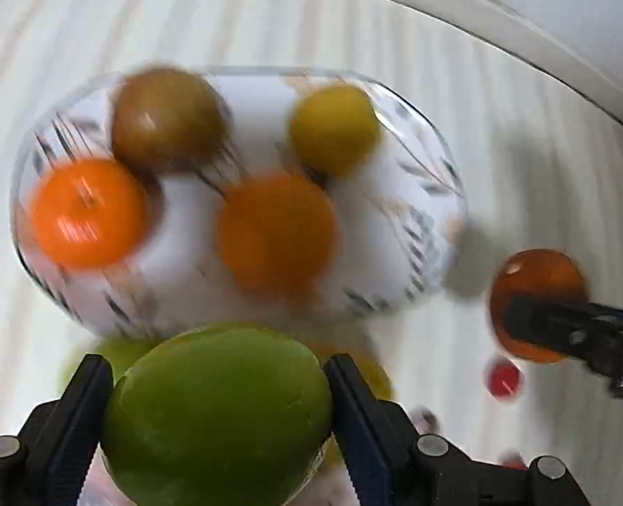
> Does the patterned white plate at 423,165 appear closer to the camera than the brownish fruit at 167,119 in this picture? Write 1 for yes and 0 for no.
0
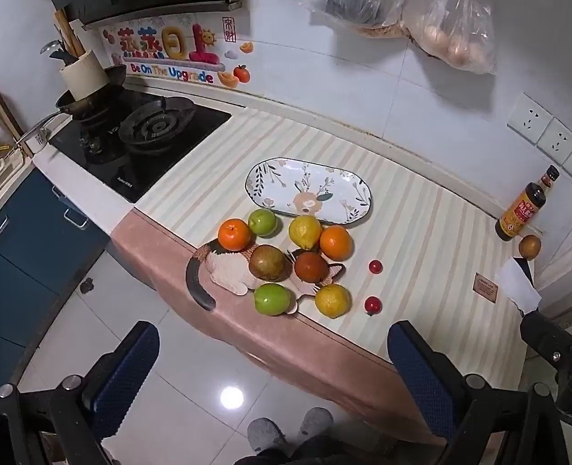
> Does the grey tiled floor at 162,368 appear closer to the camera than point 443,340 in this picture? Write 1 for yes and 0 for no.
0
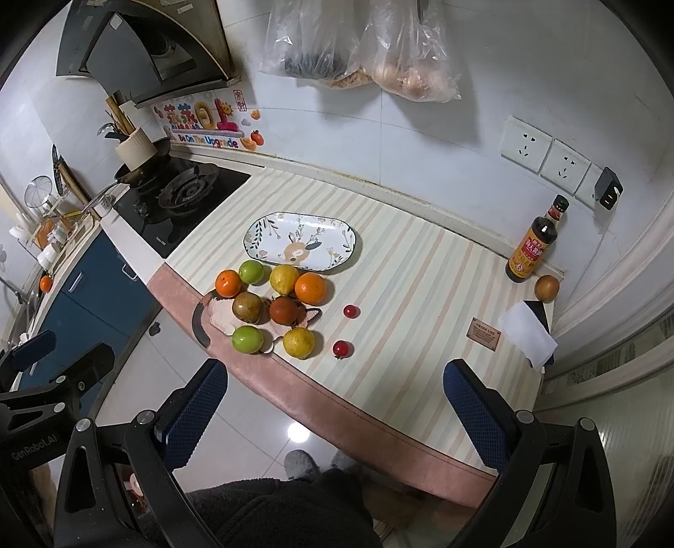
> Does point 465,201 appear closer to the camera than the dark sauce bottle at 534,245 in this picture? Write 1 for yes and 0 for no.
0
